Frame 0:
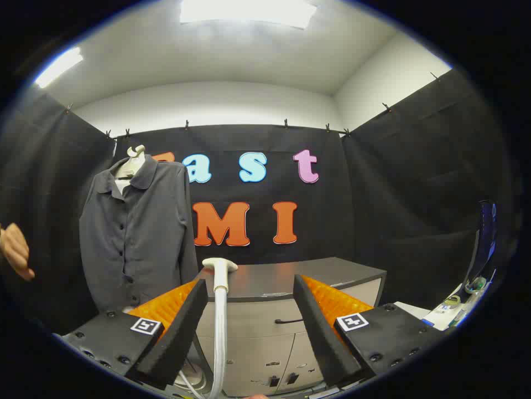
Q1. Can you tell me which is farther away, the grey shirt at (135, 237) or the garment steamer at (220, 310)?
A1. the grey shirt

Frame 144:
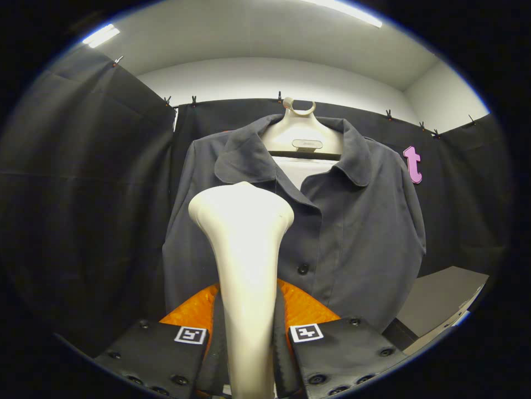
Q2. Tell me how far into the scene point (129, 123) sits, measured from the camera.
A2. 2 ft

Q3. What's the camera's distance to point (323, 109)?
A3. 3 ft

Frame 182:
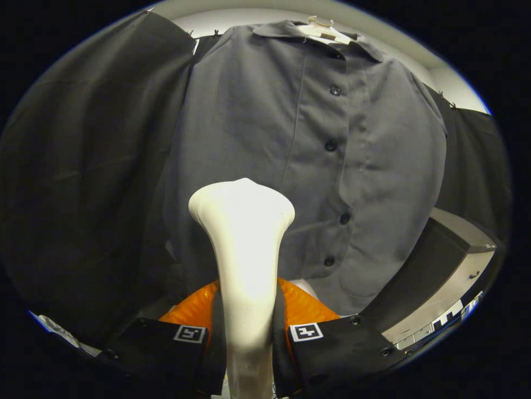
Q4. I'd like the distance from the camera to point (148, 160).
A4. 2 ft

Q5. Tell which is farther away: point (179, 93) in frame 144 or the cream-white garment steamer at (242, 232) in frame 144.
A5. point (179, 93) in frame 144

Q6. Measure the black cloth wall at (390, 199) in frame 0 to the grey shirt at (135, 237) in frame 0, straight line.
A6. 5 ft

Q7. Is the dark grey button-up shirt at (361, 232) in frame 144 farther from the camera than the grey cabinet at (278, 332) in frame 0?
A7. no

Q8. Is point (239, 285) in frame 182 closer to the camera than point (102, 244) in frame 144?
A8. yes

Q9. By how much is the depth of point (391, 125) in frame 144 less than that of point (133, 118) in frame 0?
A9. 2 ft

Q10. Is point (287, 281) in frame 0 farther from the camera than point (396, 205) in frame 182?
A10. yes

